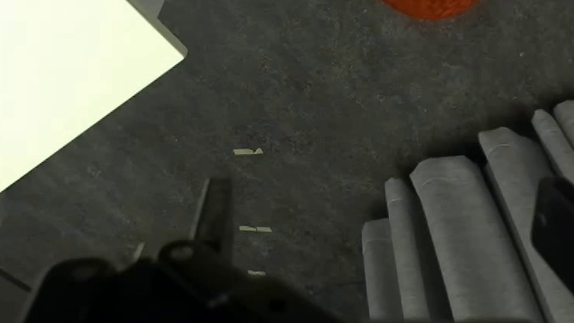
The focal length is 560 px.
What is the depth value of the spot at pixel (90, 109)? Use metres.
About 0.805 m.
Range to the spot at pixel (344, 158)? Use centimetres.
About 191.6 cm from the camera.
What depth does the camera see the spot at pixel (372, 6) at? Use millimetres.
Roughly 1534 mm from the viewpoint.
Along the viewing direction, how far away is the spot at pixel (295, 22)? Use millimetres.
Estimated at 1575 mm.
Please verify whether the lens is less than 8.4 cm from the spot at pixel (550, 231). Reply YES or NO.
NO.
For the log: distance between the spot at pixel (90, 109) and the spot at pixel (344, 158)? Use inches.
Roughly 47.7 in in a straight line.
